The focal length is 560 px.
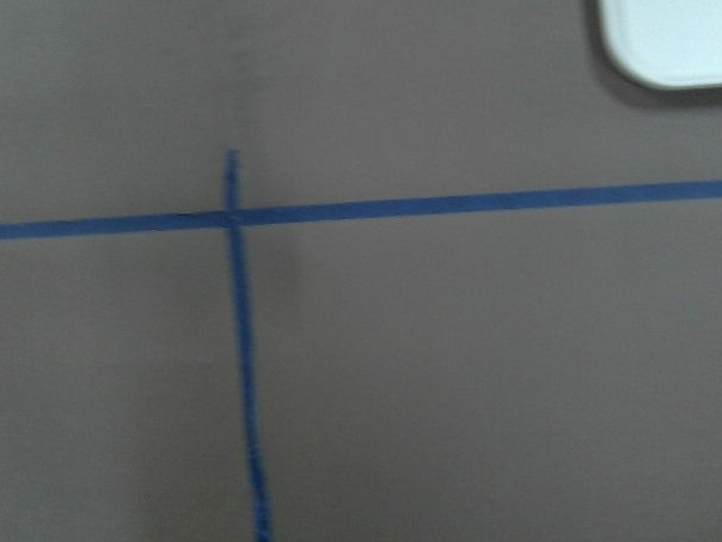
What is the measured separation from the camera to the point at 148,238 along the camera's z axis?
0.331 meters

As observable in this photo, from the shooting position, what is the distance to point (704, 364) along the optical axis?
0.309m

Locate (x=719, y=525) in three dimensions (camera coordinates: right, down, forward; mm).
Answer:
(198, 141, 304)

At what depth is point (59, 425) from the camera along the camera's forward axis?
329 millimetres

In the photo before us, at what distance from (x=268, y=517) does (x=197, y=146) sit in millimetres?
220

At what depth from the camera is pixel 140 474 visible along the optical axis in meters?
0.324

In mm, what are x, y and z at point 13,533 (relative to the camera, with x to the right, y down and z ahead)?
(-206, 155, 327)

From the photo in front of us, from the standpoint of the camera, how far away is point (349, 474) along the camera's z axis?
317 mm

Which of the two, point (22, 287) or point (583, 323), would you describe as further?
point (22, 287)

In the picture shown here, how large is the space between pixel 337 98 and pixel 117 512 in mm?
275

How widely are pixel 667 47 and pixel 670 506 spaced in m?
0.258

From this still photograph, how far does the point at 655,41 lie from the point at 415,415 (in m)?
0.254

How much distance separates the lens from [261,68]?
331mm

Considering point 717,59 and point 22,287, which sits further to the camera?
point 22,287

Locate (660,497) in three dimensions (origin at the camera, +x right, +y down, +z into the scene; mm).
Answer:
(167, 126, 307)

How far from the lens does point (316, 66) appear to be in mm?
329

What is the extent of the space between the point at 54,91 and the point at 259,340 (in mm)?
197

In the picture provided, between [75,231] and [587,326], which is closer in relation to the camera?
[587,326]

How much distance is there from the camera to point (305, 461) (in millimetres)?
319

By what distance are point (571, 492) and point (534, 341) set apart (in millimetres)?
86

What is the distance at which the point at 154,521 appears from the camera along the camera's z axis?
0.323m
